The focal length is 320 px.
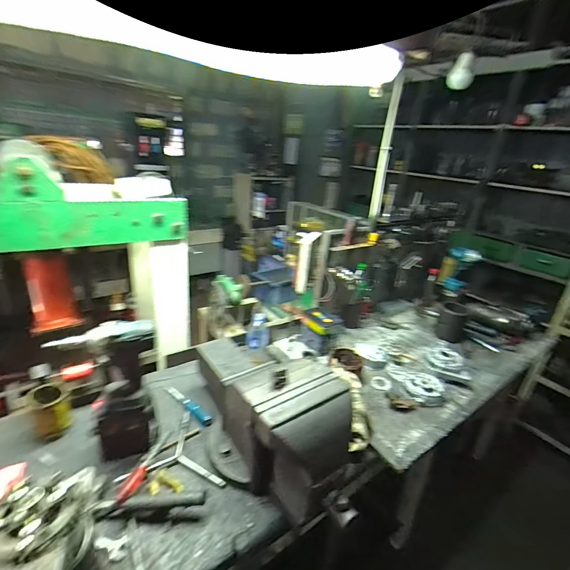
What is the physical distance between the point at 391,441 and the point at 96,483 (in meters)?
0.69

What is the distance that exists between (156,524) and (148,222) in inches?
29.95

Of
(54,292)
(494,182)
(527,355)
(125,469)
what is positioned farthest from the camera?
(494,182)

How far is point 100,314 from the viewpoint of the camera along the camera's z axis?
1.34m

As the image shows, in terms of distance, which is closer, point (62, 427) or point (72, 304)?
point (62, 427)

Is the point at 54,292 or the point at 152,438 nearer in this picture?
the point at 152,438

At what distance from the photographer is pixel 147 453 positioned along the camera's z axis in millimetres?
766

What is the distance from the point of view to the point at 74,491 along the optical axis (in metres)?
0.48

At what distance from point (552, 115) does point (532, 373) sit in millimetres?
1617

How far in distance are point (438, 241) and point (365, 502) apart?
1.31 m

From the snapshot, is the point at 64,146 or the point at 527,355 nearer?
the point at 64,146

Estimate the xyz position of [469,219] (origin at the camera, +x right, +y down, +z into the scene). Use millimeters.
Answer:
(1467, -519, 2558)

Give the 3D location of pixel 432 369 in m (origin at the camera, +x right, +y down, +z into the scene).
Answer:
(0.520, 0.298, 1.135)

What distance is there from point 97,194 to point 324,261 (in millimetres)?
799

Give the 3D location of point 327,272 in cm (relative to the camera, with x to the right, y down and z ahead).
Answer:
(16.1, -4.6, 122.1)

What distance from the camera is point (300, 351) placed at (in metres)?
1.18

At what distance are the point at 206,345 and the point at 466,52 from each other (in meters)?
1.22

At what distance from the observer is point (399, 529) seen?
137.4 centimetres

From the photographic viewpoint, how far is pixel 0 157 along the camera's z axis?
0.80 meters

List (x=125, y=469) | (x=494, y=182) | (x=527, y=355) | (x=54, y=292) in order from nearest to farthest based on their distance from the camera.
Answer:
(x=125, y=469), (x=54, y=292), (x=527, y=355), (x=494, y=182)

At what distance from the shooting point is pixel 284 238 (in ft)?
7.12

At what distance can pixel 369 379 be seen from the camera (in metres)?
1.05

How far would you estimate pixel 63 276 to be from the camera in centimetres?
103.9
